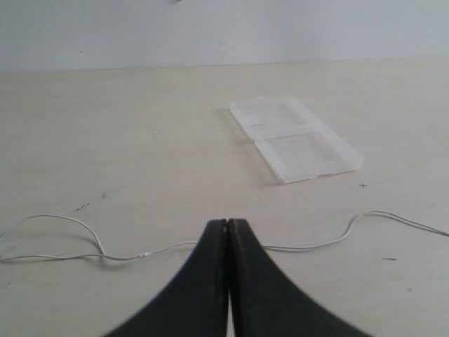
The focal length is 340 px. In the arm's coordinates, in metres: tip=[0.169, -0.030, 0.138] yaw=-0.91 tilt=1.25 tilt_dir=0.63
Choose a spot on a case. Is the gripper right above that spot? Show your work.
Case: at (299, 137)
Spot straight below the gripper: below the image
Offset right in the image ≈ 0.128 m
Offset up in the image ≈ 0.324 m
Image right, in the arm's axes = (cos(yaw), sin(yaw)) = (cos(-0.91), sin(-0.91)) = (0.614, -0.790)
Image up, in the arm's axes = (-sin(yaw), cos(yaw)) = (0.790, 0.614)
Move = offset right × image right + offset up × image up = 0.128 × (0.614, -0.790) + 0.324 × (0.790, 0.614) = (0.335, 0.098) m
New position = tip + move = (0.169, -0.030) + (0.335, 0.098) = (0.504, 0.068) m
Distance to move = √(0.335² + 0.098²) = 0.349 m
Lined up (within 0.02 m)? 0.349 ≥ 0.02, so no
